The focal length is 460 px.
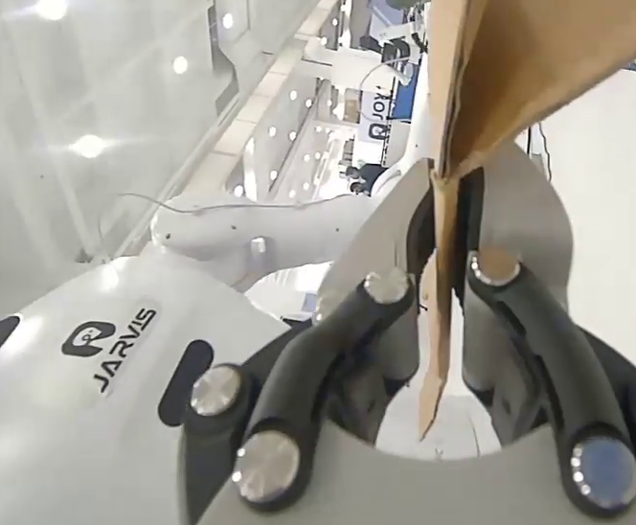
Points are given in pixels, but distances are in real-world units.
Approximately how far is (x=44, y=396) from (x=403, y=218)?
0.351 meters

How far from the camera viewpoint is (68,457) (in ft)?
1.163

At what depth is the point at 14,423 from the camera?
14.55 inches

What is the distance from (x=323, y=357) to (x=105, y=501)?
0.330 meters

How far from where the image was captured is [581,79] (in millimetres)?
62

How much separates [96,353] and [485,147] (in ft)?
1.224

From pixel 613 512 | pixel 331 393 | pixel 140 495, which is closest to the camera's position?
pixel 613 512

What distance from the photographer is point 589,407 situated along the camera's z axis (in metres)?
0.062

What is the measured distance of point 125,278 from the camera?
1.540 feet

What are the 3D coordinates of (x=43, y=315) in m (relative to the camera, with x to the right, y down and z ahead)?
(-0.219, 0.041, 0.438)

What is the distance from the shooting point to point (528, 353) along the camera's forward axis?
0.239ft

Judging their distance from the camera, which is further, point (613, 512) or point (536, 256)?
point (536, 256)

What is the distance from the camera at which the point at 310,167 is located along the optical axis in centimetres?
648.7

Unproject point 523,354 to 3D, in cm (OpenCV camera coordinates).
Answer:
(3.4, 1.6, 7.5)

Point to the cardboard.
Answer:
(465, 76)

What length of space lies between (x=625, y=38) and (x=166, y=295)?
0.429 metres

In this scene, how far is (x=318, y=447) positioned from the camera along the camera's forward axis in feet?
0.227

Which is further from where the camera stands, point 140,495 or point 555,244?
point 140,495
